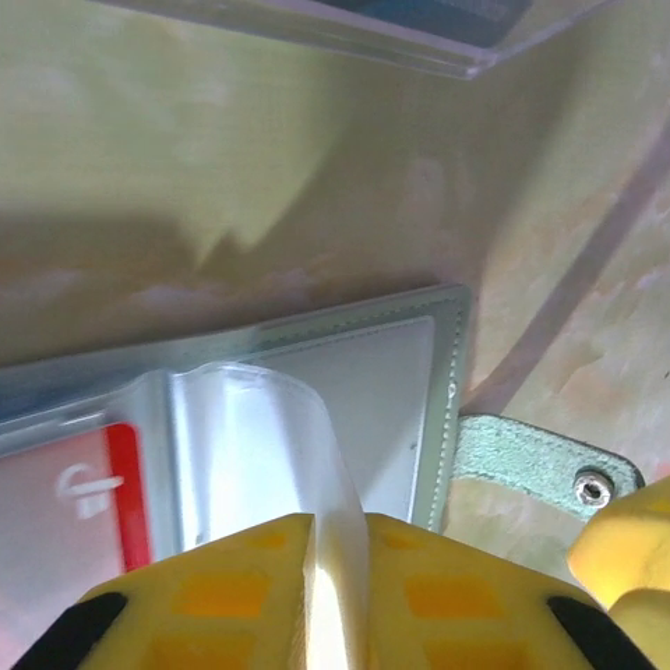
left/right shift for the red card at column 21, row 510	4.5 cm to the left
